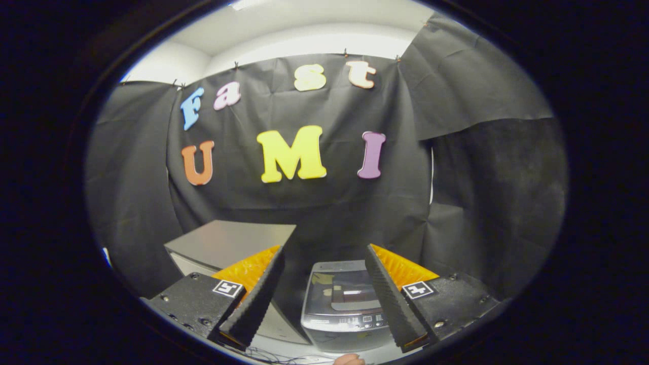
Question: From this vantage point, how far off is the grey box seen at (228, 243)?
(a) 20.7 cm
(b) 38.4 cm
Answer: (b) 38.4 cm

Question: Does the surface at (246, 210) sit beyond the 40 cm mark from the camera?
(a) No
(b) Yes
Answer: (b) Yes

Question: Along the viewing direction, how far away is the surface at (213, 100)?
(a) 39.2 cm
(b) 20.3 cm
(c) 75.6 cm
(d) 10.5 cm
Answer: (c) 75.6 cm

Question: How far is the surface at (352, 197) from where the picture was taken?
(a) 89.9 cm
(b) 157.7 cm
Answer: (a) 89.9 cm

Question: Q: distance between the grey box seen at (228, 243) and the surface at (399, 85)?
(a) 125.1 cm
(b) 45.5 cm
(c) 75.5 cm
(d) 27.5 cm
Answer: (a) 125.1 cm

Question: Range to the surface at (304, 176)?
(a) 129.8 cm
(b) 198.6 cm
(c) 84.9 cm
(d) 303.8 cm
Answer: (c) 84.9 cm

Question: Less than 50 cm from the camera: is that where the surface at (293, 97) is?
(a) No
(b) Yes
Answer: (a) No

